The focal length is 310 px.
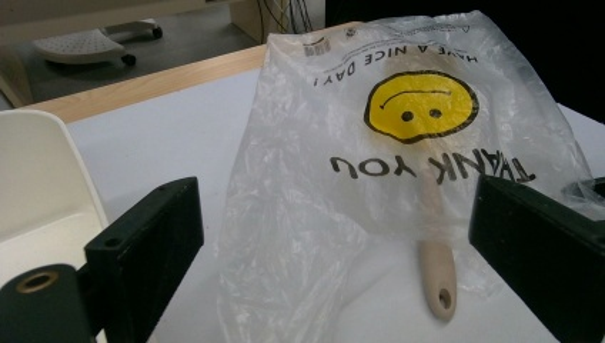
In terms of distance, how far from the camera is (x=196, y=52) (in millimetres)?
1642

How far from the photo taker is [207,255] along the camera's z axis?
0.229 m

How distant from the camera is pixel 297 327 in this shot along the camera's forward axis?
196 mm

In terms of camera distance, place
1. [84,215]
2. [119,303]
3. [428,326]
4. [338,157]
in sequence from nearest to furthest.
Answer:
1. [119,303]
2. [428,326]
3. [84,215]
4. [338,157]

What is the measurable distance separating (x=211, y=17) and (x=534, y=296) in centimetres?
222.2

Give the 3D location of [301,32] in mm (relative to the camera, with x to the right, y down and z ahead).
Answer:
(2, -726, 1614)

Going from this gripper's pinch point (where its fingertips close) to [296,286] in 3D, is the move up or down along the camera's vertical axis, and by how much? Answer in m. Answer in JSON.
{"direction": "down", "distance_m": 0.074}

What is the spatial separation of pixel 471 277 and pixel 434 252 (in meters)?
0.034

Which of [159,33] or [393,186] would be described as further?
[159,33]

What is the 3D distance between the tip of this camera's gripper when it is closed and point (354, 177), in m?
0.177

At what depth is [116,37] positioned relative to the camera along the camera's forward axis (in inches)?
65.37

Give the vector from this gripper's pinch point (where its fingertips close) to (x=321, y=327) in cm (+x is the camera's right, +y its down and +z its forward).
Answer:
(0.2, 9.4, 8.5)

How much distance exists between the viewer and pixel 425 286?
0.212m

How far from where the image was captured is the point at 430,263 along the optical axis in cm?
21.9

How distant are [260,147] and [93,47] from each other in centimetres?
157.6

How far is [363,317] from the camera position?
202 mm

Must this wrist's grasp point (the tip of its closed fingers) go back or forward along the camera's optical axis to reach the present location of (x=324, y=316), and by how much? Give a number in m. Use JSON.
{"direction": "forward", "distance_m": 0.089}

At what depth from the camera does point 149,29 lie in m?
1.733

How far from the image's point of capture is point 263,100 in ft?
1.186

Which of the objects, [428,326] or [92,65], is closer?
[428,326]

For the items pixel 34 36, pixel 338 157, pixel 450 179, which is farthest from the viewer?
pixel 34 36

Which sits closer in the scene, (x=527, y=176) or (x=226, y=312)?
(x=226, y=312)

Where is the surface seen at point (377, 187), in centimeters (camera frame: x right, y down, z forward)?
(6.8, 1.5, 27.7)

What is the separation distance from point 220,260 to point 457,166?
217 millimetres

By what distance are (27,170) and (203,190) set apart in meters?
0.119

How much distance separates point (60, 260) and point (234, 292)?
128 millimetres

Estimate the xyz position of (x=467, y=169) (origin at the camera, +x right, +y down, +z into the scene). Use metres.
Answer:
(0.148, -0.001, 0.275)
